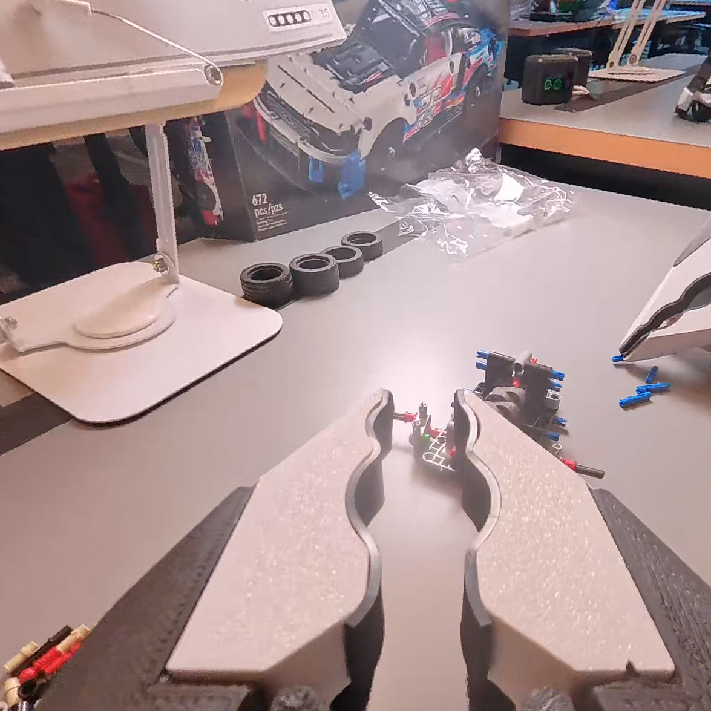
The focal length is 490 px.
<question>Need depth of pixel 480,566 from the camera. [cm]</question>
<answer>7 centimeters</answer>
<question>Need depth of pixel 89,16 from the camera. [cm]</question>
<answer>34 centimeters</answer>
<question>Need depth of pixel 49,481 from the camera. [cm]</question>
<answer>30 centimeters</answer>
